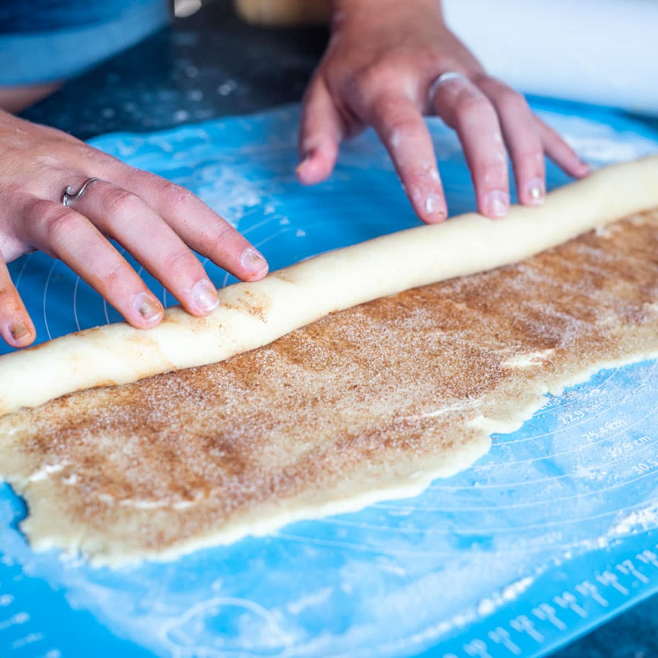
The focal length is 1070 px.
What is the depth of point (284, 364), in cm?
41.6
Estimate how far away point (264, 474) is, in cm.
37.3
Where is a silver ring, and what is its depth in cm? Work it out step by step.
Pixel: (442, 81)
Edges: (429, 93), (463, 73)
Size in pixels = √((463 − 429)² + (93 − 73)²) = 39 px
Actual size ≈ 1.9 cm
Depth = focal length × actual size / size in pixels = 1070 × 1.9 / 39 = 52.1 cm
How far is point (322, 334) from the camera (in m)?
0.432
